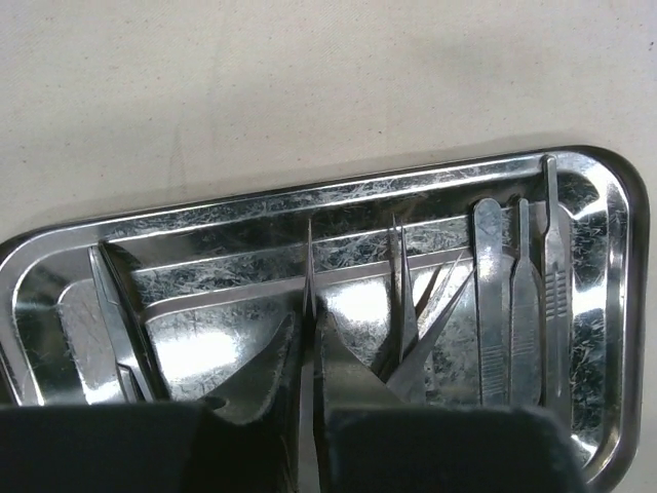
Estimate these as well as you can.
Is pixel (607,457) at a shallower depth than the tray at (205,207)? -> no
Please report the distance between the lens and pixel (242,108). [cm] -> about 13.5 centimetres
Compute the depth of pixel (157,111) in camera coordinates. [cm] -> about 13.2 centimetres
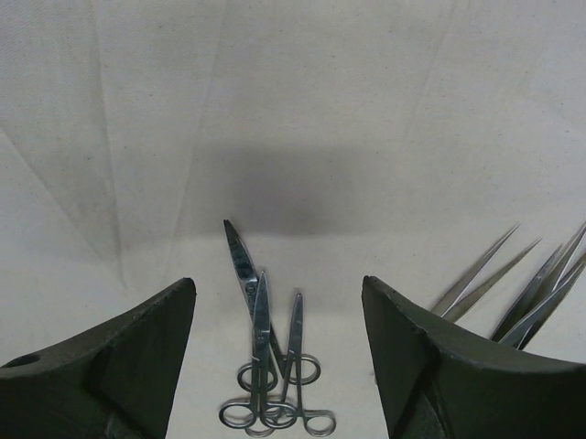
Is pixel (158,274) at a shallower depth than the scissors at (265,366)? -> yes
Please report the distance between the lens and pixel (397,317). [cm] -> about 9.9 centimetres
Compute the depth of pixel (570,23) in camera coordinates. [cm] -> about 14.2 centimetres
